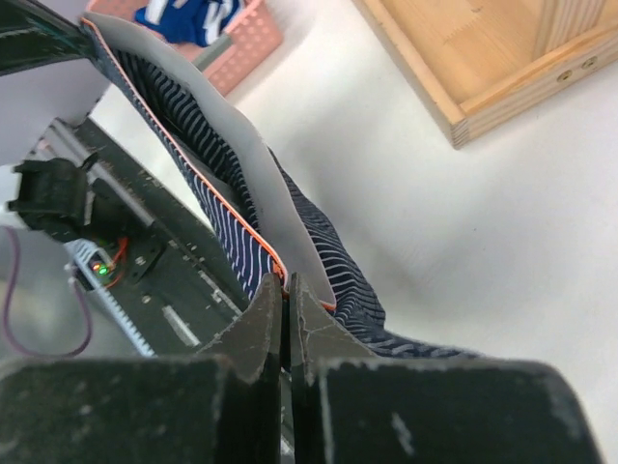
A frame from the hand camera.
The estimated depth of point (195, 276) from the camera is 51.5cm.
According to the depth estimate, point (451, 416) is 3.2cm from the camera.
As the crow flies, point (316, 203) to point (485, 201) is 17.7cm.
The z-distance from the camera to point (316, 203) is 48.2cm.
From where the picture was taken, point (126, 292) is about 54.9cm away.
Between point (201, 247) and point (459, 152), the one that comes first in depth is point (459, 152).
